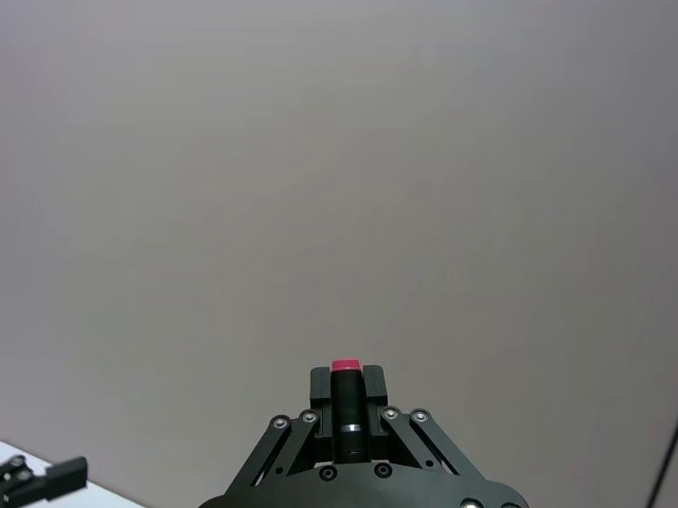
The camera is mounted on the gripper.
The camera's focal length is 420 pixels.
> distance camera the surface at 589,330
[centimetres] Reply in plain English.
Looks like 28.0 centimetres.
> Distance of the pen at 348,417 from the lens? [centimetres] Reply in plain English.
13.8 centimetres, roughly.
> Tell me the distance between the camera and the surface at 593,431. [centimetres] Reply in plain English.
Looks like 28.8 centimetres.
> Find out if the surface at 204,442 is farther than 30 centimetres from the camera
yes
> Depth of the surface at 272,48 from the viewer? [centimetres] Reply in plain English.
I'd say 32.1 centimetres.
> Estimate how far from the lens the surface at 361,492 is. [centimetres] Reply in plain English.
Somewhere near 10.3 centimetres.
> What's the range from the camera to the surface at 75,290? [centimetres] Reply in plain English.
Maybe 41.8 centimetres.
